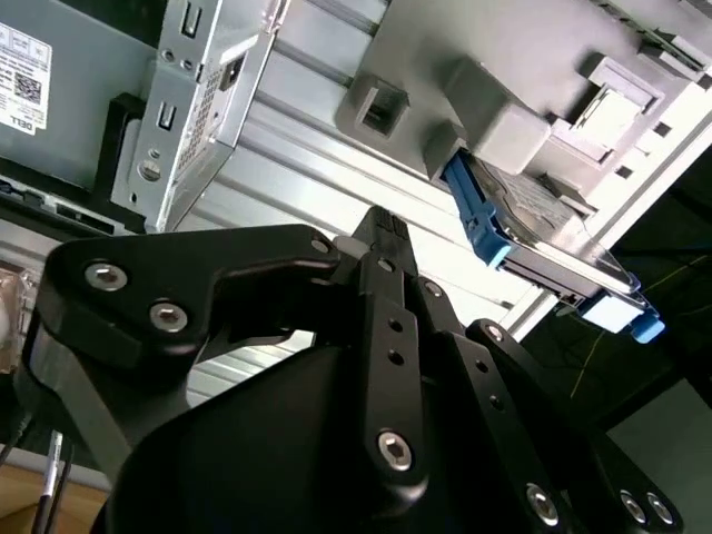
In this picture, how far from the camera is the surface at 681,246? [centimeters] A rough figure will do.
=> 129 cm
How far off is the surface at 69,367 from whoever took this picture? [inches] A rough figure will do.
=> 3 in
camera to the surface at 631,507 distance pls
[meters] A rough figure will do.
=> 0.08 m
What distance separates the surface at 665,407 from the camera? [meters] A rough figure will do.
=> 1.56 m
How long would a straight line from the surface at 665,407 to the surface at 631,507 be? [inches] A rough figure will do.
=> 74 in
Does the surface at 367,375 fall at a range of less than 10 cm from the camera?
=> yes
